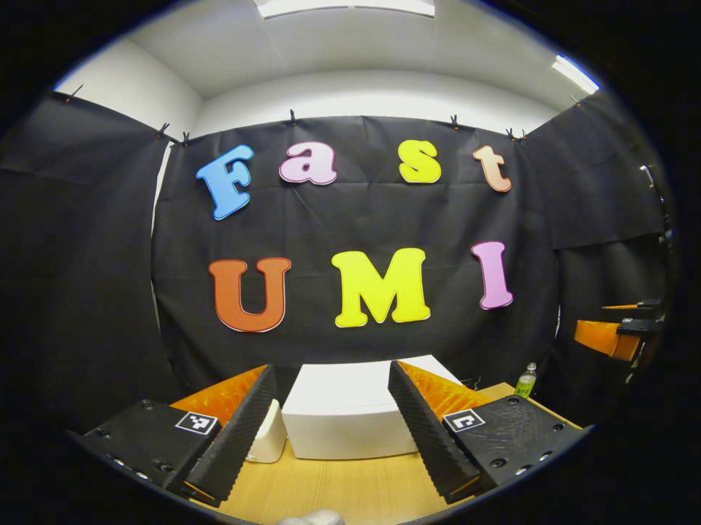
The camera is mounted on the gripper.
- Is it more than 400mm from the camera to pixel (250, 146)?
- Yes
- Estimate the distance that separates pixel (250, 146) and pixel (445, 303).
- 1032mm or so.
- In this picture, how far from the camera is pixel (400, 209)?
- 829mm.
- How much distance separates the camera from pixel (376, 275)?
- 795mm.
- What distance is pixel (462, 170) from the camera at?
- Roughly 865mm from the viewpoint.
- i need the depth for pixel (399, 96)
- About 942mm.
